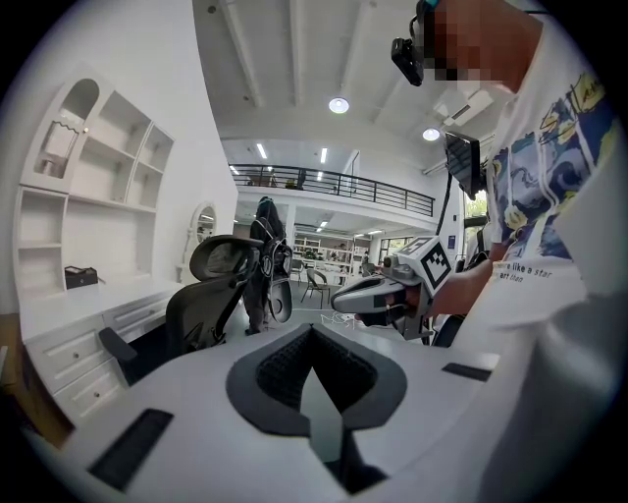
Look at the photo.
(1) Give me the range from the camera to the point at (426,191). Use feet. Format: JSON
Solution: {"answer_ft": 16.0}
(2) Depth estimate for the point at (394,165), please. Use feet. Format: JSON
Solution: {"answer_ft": 16.0}
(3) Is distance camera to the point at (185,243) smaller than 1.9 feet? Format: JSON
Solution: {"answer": false}
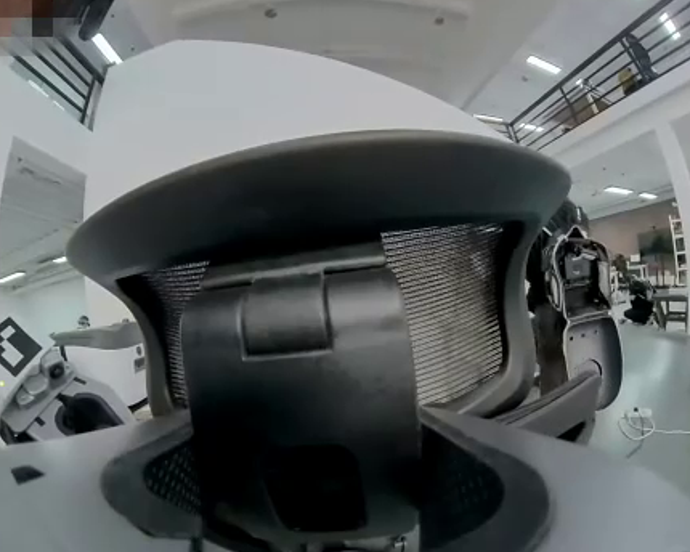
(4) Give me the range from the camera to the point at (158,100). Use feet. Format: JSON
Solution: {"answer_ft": 4.7}
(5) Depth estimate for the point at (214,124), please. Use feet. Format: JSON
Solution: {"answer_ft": 4.8}
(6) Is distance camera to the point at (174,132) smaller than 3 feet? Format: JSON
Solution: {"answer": false}
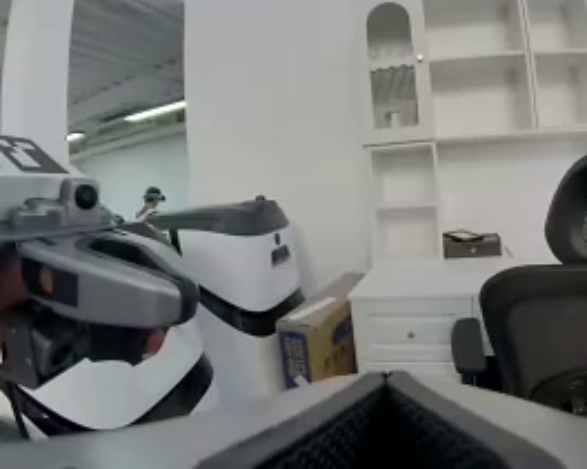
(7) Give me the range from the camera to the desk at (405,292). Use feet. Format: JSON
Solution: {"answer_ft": 3.3}
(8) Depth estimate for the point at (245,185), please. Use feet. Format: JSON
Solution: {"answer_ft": 6.0}
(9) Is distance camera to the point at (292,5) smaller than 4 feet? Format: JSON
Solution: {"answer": false}
